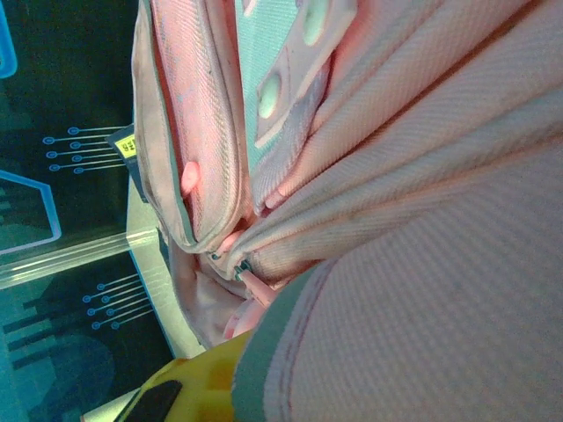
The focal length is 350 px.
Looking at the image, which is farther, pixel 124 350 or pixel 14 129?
pixel 124 350

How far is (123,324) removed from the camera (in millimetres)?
862

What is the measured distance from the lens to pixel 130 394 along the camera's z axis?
63.1 cm

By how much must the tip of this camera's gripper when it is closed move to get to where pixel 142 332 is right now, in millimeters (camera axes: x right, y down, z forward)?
(-359, 266, 777)

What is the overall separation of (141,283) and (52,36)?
640mm

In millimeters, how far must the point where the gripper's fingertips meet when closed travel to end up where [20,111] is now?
615

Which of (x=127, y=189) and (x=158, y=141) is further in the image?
(x=127, y=189)

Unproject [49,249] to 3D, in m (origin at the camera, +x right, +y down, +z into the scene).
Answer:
(-0.581, 0.087, 0.850)

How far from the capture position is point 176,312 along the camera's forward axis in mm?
688

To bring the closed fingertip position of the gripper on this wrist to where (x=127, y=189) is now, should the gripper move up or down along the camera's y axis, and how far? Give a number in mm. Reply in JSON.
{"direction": "up", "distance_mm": 93}

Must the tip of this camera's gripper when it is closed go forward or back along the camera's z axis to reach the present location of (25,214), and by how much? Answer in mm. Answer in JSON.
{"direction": "forward", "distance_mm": 617}

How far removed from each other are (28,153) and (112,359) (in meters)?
0.508

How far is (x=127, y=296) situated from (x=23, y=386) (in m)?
0.272

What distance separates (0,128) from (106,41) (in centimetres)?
21.8

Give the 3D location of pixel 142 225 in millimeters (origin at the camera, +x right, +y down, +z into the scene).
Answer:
(-295, 23, 725)

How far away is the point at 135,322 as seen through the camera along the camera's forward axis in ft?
2.877

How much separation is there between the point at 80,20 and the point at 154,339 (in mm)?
716

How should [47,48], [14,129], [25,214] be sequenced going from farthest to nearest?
1. [25,214]
2. [14,129]
3. [47,48]

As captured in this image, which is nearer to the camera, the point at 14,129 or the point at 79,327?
the point at 14,129

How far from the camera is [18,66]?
46.4 cm

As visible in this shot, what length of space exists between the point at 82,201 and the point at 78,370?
1.274 ft

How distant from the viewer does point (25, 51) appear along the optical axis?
453mm

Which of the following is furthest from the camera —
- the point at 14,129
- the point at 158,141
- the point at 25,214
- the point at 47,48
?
the point at 25,214

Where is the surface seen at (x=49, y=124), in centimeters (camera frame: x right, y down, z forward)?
(-38.3, -14.8, 56.0)

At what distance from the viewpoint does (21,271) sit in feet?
2.711

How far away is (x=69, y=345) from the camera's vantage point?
79.9 centimetres

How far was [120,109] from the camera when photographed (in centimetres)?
60.5
